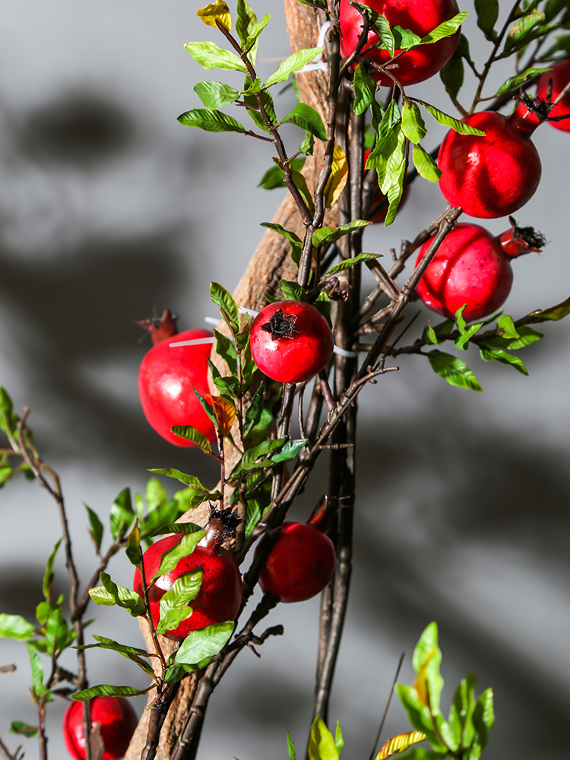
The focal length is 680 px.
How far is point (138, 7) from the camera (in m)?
0.570
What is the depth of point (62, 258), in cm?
61.0
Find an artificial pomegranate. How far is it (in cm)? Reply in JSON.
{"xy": [175, 381], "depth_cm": 48.1}
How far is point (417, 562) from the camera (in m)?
0.665
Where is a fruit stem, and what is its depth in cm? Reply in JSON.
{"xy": [520, 240], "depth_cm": 43.1}
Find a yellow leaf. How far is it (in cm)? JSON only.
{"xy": [337, 177], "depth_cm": 39.6}
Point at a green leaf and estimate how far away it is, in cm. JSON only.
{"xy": [109, 691], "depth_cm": 35.9}
